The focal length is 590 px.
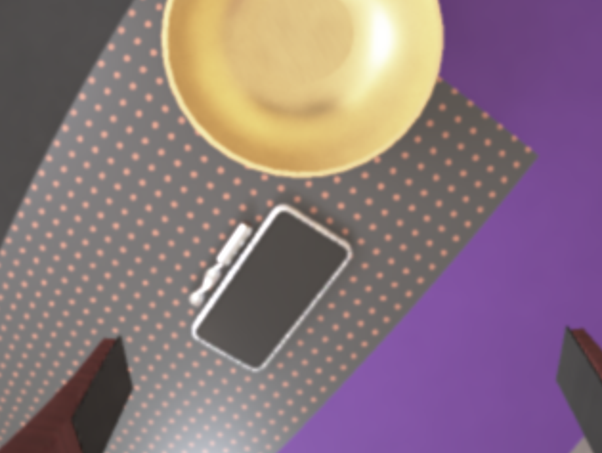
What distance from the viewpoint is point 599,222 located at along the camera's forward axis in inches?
18.17

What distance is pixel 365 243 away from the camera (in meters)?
0.475

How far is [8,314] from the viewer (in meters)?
0.519

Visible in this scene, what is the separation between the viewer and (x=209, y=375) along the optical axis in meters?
0.532

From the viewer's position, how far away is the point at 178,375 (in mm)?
534

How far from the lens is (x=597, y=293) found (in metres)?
0.488

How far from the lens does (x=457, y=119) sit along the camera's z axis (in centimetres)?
43.3

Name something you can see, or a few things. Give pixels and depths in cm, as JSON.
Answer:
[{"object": "phone", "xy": [272, 287], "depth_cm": 48.4}, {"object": "bowl", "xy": [302, 37], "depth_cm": 41.0}]
